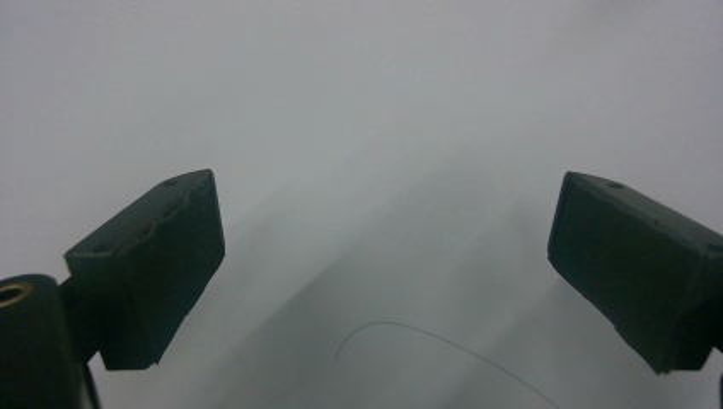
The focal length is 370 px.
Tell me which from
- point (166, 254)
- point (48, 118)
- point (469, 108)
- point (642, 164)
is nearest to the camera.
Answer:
point (166, 254)

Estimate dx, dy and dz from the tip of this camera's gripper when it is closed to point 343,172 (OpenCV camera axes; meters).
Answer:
(-0.011, -0.007, 0.028)

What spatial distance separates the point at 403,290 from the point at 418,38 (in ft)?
0.39

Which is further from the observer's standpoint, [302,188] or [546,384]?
[302,188]

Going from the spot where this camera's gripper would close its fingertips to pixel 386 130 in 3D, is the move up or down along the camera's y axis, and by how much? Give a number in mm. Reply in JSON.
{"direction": "up", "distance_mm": 24}

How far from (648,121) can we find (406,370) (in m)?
0.12

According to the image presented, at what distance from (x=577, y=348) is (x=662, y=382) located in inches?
0.77

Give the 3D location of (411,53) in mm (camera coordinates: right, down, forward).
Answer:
(22, -68, 166)

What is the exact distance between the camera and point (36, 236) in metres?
0.14

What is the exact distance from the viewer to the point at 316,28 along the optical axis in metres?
0.18

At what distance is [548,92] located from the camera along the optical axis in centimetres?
14.4

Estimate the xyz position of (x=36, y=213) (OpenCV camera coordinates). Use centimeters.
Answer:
(-12.7, 0.4, 14.4)

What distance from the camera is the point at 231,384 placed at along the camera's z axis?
104 millimetres

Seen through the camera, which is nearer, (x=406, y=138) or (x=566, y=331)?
(x=566, y=331)

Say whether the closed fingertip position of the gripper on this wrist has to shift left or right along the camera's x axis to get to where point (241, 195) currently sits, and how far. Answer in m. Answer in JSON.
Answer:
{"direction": "left", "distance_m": 0.049}

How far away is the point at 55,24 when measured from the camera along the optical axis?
0.717 ft

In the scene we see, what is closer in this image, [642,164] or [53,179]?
[642,164]

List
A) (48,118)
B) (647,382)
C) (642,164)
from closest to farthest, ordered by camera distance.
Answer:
(647,382)
(642,164)
(48,118)

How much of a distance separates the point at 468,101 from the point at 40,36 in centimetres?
24.5

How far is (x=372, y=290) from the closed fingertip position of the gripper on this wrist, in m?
0.03

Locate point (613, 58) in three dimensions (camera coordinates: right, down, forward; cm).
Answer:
(10.2, -5.9, 14.9)

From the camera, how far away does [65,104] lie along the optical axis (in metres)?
0.18

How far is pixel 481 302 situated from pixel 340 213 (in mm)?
53

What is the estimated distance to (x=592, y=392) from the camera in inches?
3.63

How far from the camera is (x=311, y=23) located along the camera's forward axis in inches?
7.39

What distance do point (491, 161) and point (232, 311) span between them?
100 mm

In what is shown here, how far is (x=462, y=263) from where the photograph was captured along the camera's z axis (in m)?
0.11
